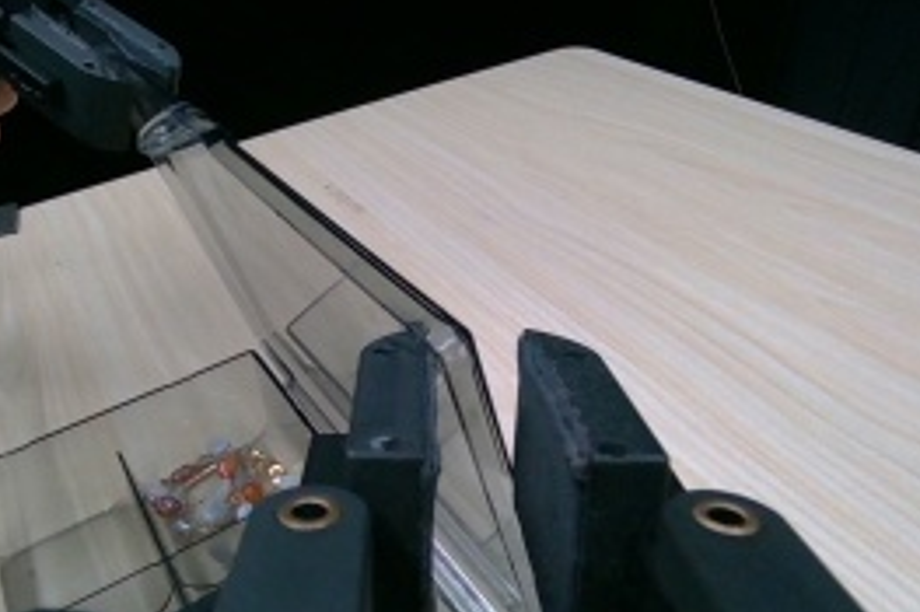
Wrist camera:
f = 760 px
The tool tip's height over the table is one hundred fifty millimetres.
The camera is two hundred twenty-three millimetres above the table.
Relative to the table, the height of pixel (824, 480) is zero millimetres.
